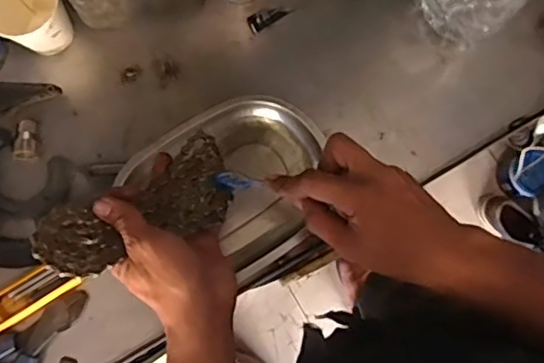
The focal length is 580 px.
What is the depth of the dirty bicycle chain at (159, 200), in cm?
49.0
